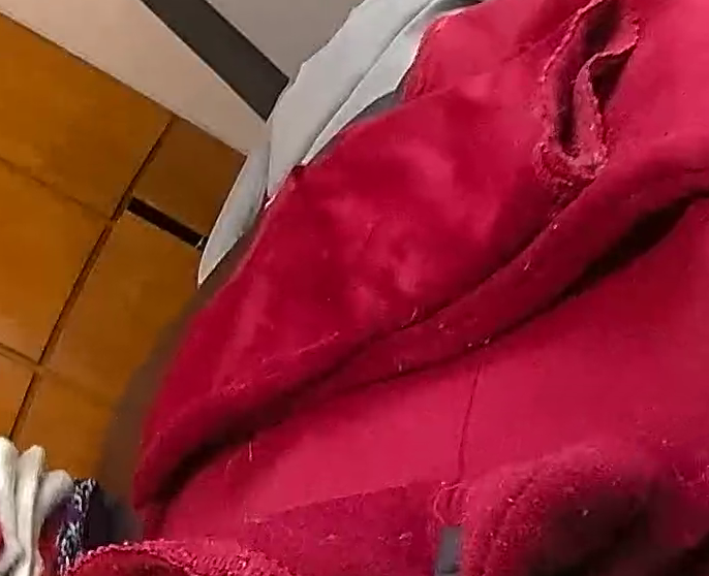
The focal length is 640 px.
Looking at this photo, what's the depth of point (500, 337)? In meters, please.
0.173 meters
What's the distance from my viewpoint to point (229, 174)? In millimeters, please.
1672 millimeters
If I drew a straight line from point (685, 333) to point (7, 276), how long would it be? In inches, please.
55.1 inches
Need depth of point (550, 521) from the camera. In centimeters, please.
8.4 centimeters
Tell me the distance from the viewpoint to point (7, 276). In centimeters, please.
124.1 centimeters
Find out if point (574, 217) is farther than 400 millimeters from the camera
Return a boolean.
False
